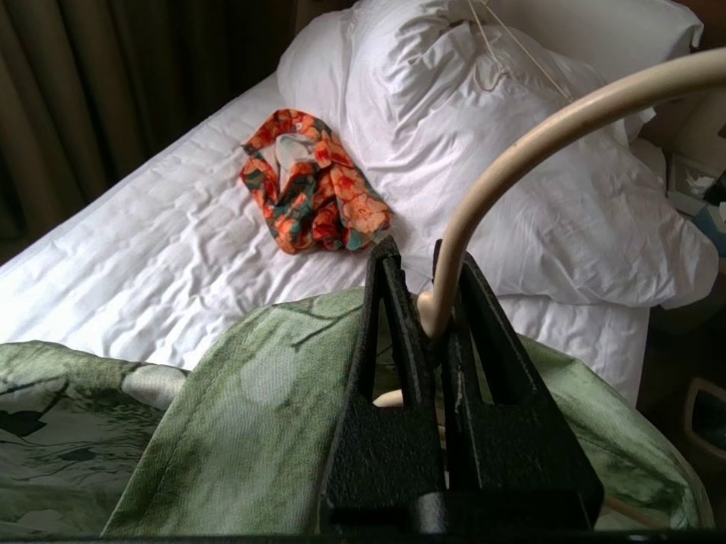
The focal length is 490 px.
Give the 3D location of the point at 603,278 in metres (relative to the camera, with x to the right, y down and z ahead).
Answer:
(0.497, 0.013, 0.981)

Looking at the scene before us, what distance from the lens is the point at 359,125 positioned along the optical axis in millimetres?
1073

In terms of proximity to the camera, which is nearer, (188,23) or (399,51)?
(399,51)

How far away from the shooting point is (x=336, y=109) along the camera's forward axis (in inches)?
45.10

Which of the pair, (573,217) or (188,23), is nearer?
(573,217)

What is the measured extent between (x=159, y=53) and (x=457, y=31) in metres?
1.257

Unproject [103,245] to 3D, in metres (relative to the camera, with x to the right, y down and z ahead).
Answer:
(-0.505, -0.051, 0.972)

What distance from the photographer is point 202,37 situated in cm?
184.7

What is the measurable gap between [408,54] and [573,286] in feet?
1.901

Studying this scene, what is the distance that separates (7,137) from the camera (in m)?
1.452

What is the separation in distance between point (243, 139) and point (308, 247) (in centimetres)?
38.7

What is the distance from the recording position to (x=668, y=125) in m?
1.573

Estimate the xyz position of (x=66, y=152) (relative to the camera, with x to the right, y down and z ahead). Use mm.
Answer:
(-985, -398, 1656)

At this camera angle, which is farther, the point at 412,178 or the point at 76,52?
the point at 76,52

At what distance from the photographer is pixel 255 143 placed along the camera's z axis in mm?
1181

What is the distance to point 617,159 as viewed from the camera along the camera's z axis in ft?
3.273

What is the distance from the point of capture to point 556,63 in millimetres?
1158

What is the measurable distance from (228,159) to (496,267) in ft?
2.216

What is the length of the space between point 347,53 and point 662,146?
45.85 inches

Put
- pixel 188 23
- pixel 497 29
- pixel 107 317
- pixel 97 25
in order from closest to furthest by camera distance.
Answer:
1. pixel 107 317
2. pixel 497 29
3. pixel 97 25
4. pixel 188 23

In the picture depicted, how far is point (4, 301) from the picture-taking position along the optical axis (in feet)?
2.844

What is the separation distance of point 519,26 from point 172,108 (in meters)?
1.328

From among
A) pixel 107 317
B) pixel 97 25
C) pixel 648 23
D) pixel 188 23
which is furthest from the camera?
pixel 188 23
